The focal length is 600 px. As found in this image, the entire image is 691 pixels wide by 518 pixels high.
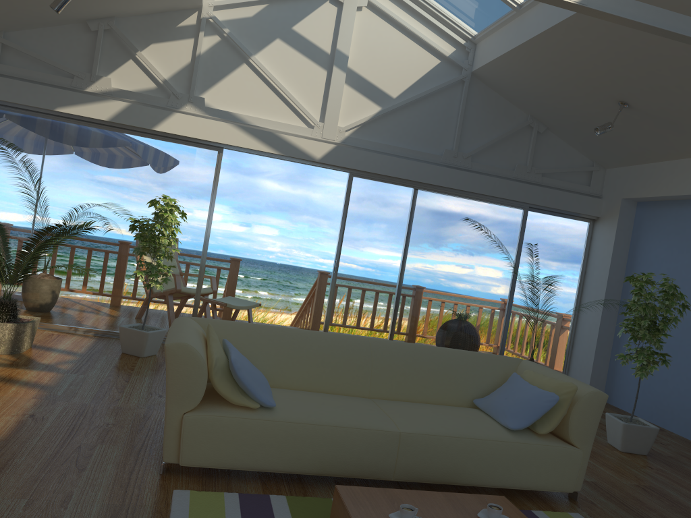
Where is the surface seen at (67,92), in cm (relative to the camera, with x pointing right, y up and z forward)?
(-251, 151, 541)

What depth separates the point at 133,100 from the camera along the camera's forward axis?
5585 mm

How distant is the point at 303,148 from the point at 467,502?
4.09 m

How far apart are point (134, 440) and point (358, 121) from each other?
12.9 ft

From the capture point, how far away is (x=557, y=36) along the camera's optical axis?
4.95 m

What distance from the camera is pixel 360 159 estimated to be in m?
6.06

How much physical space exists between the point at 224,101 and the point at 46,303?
2.54 meters

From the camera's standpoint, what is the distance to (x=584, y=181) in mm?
6773

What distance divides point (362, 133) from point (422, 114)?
2.26 ft

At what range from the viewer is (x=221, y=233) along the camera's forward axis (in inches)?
484

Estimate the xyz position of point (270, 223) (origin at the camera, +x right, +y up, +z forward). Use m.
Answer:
(-1.58, 0.74, 12.54)

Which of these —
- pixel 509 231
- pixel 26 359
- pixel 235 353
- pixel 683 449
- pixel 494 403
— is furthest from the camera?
pixel 509 231

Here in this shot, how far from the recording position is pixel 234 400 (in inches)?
114

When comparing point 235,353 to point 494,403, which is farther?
point 494,403

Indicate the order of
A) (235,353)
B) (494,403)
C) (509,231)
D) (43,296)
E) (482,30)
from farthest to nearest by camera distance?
(509,231), (482,30), (43,296), (494,403), (235,353)

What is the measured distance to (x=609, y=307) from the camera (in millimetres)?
6485

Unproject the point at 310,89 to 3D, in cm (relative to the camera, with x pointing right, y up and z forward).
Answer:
(-35, 170, 601)

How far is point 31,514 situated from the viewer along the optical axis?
2315mm

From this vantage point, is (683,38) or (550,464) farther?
(550,464)

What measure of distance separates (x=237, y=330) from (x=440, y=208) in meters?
3.38

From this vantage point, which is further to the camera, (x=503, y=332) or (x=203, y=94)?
(x=503, y=332)

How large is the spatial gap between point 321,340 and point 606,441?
2707 millimetres

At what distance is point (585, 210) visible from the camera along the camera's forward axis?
6.69 metres
